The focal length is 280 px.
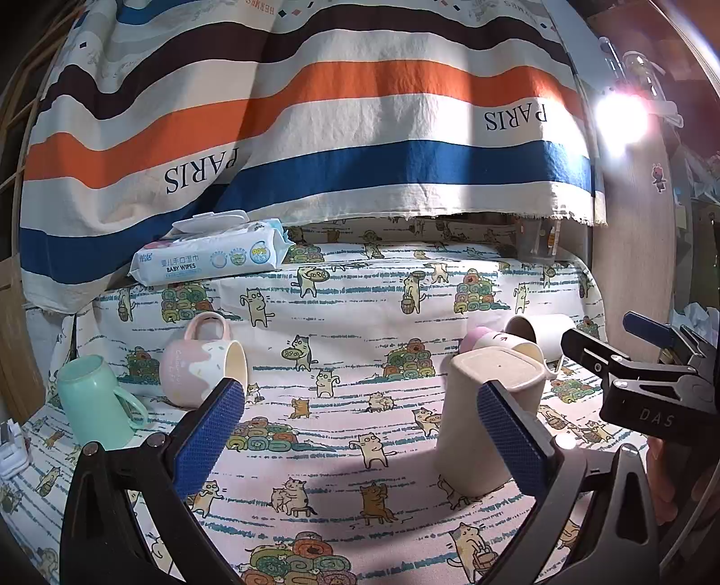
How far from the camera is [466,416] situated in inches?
6.51

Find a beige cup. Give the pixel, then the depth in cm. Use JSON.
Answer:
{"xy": [466, 421], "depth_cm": 16.5}

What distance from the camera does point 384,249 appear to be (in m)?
0.437

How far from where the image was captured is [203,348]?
0.868 ft

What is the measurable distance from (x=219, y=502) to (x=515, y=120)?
60.0 centimetres

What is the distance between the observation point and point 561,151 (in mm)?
283

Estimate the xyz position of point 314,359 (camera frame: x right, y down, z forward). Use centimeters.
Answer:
(-5.8, 7.8, 35.7)

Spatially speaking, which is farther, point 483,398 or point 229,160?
point 229,160

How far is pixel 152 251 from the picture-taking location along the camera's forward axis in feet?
0.874

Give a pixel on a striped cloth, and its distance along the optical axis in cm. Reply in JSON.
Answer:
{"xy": [315, 135], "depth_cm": 32.7}

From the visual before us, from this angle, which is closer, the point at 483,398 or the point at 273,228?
the point at 483,398

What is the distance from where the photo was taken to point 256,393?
1.071 feet

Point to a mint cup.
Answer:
(95, 401)

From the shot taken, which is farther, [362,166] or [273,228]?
[362,166]

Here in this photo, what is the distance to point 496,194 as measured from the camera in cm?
38.8

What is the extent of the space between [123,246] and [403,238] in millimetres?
461

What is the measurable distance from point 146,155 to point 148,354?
0.266 meters

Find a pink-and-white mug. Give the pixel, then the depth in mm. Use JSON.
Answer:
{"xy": [203, 365], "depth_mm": 253}

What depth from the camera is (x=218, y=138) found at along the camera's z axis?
0.295m

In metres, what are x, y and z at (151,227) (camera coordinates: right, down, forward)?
(-0.279, -0.099, 0.288)

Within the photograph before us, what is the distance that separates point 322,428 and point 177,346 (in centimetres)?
18.8
